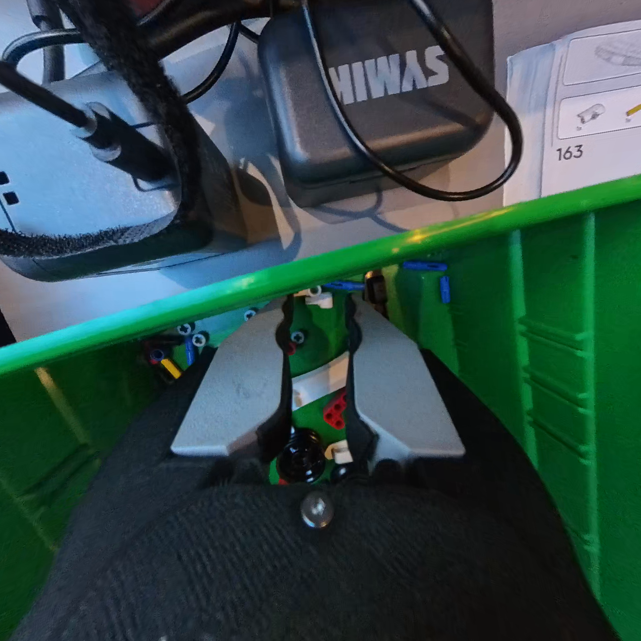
Question: Estimate how far from the lens point (355, 115) is. In inches, please. Tell me briefly.
Answer: Somewhere near 3.3 inches.

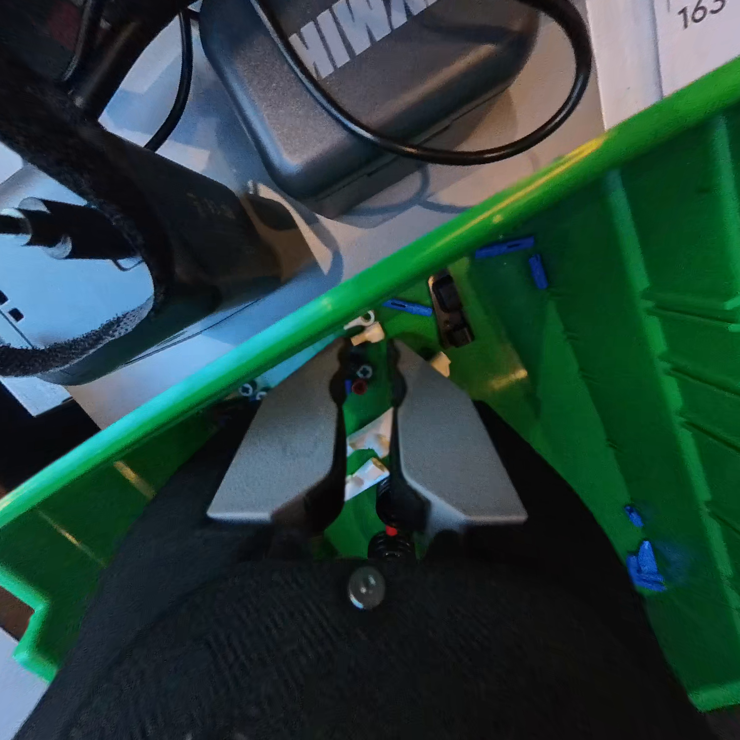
Question: Estimate how far from the lens point (722, 144) is. In inches, please. Tell me briefly.
Answer: Somewhere near 2.4 inches.

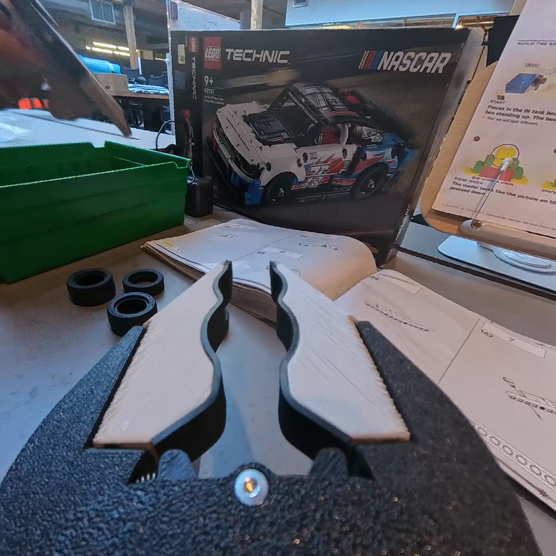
Question: Estimate how far from the lens point (407, 322) is. In inches, please. Tell me briefly.
Answer: Somewhere near 12.4 inches.

